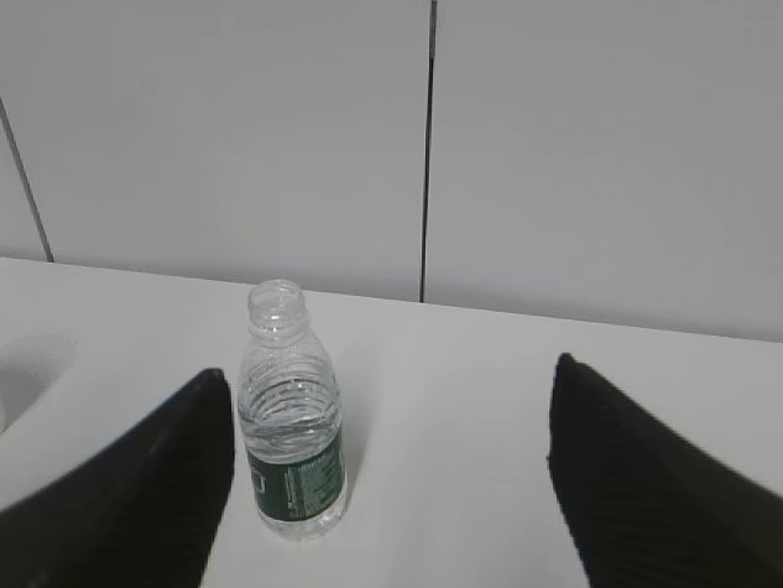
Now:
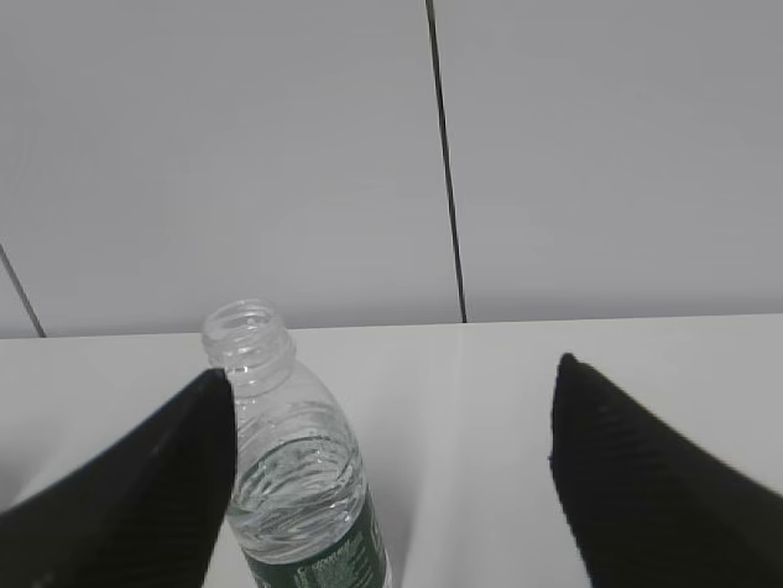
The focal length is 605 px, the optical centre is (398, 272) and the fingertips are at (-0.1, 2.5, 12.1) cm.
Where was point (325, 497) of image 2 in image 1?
[313, 422]
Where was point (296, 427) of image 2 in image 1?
[298, 371]
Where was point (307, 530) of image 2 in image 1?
[297, 443]
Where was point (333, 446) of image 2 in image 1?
[322, 389]
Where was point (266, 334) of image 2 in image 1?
[293, 308]
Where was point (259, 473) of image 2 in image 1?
[266, 397]
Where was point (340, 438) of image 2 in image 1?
[327, 384]
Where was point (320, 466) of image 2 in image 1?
[312, 401]
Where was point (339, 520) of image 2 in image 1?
[320, 440]
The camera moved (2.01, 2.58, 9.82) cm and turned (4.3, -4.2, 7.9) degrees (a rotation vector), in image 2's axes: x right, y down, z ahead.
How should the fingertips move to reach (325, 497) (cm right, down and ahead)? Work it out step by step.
Match in image 1: (313, 422)
Lens distortion: small
With the camera's turn undone = (313, 422) rotated by (-4.3, 4.2, -7.9) degrees = (381, 477)
Disparity in x = 381 - 325 = 56 px
Pixels from centre = 381 - 398 = -17 px
Depth = (focal length * move right - pixels from centre * move ahead) / disparity = (605 * 2.01 - (-17) * 9.82) / 56 = (1216.05 - (-166.94)) / 56 = 1382.99 / 56 = 24.7 cm
Right of the camera = (x - centre x) * depth / focal length = (325 - 398) * 24.7 / 605 = -3.0 cm
Down from the camera = (y - centre y) * depth / focal length = (497 - 272) * 24.7 / 605 = 9.2 cm
From the fingertips = (right, down, depth) - fingertips = (-3.0, 9.2, 24.7) - (-0.1, 2.5, 12.1) = (-2.9, 6.7, 12.6) cm
Between the fingers? no
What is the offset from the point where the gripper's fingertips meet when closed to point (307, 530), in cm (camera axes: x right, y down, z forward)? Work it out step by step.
Match in image 1: (297, 443)
Lens distortion: small
With the camera's turn undone = (297, 443) rotated by (-4.3, 4.2, -7.9) degrees = (368, 501)
Disparity in x = 368 - 307 = 61 px
Pixels from centre = 368 - 398 = -30 px
Depth = (focal length * move right - pixels from centre * move ahead) / disparity = (605 * 2.01 - (-30) * 9.82) / 61 = (1216.05 - (-294.6)) / 61 = 1510.65 / 61 = 24.8 cm
Right of the camera = (x - centre x) * depth / focal length = (307 - 398) * 24.8 / 605 = -3.7 cm
Down from the camera = (y - centre y) * depth / focal length = (530 - 272) * 24.8 / 605 = 10.6 cm
From the fingertips = (right, down, depth) - fingertips = (-3.7, 10.6, 24.8) - (-0.1, 2.5, 12.1) = (-3.6, 8.1, 12.7) cm
Between the fingers? no
